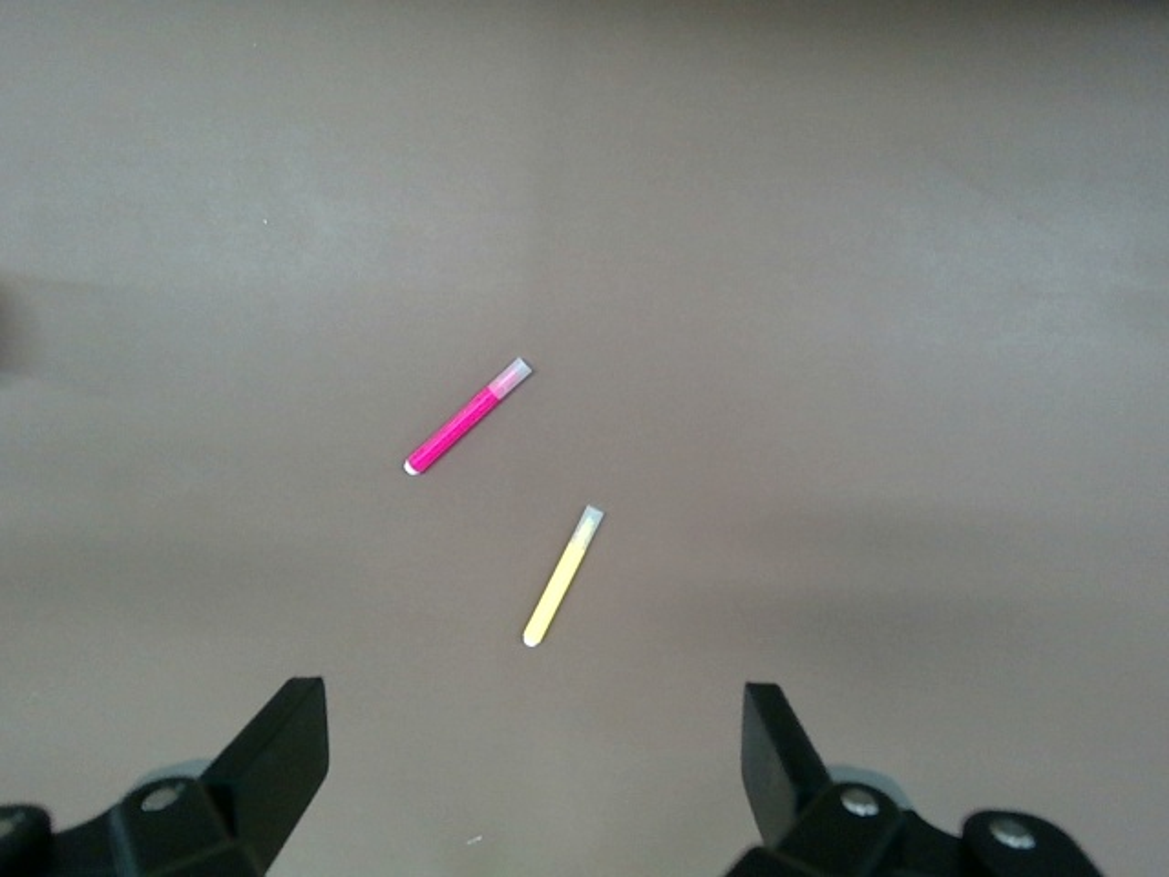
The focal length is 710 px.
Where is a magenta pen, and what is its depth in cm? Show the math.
Pixel: (488, 397)
Opposite edges: (406, 473), (525, 364)
Size in the image = √((525 − 406)² + (473 − 364)²) = 161 px
Physical size ≈ 13.4 cm
Depth = focal length × physical size ÷ size in the image = 710 × 13.4 ÷ 161 = 59.1 cm
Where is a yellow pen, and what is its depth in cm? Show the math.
Pixel: (574, 552)
Opposite edges: (528, 645), (596, 508)
Size in the image = √((596 − 528)² + (645 − 508)²) = 153 px
Physical size ≈ 13.4 cm
Depth = focal length × physical size ÷ size in the image = 710 × 13.4 ÷ 153 = 62.2 cm
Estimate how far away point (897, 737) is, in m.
0.623
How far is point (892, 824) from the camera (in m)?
0.100
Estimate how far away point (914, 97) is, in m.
0.549
